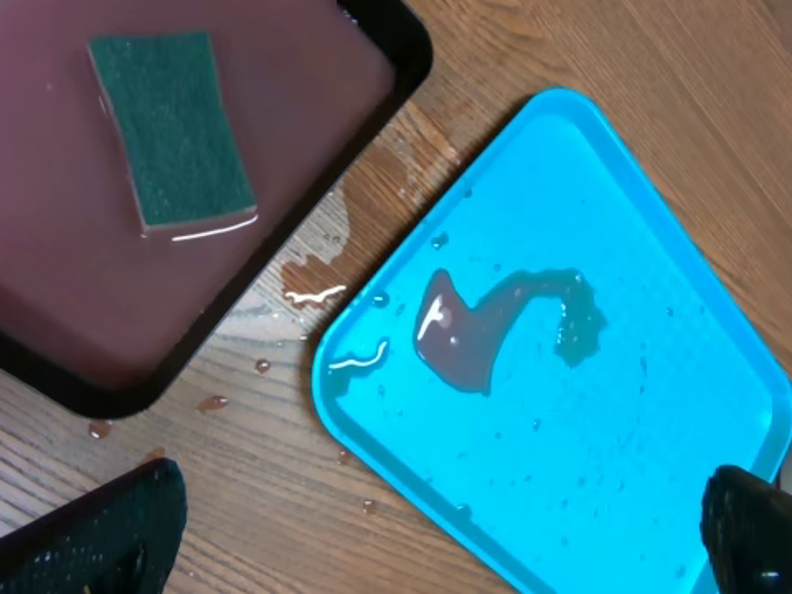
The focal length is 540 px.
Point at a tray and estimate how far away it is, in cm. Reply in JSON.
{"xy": [553, 459], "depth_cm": 39.5}
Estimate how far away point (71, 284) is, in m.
0.261
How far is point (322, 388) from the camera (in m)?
0.309
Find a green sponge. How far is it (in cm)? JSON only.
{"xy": [157, 76], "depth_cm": 25.3}
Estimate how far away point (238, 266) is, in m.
0.298
